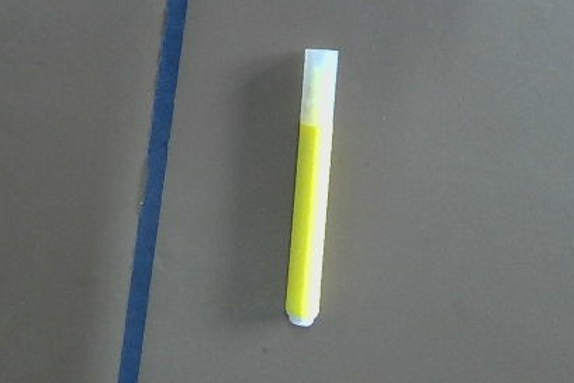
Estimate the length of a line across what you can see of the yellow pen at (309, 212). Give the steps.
Physical span ≈ 13.3 cm
Endpoints: (301, 326), (322, 49)
Span in the image = sqrt((322 - 301)^2 + (326 - 49)^2) = 278 px
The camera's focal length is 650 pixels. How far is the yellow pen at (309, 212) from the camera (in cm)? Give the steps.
Depth = focal length * physical span / span in the image = 650 * 13.3 / 278 = 31.1 cm
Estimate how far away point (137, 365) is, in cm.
32.5
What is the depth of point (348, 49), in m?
0.312
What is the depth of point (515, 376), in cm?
32.2
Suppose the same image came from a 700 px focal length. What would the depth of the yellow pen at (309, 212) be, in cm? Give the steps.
Depth = focal length * physical span / span in the image = 700 * 13.3 / 278 = 33.5 cm
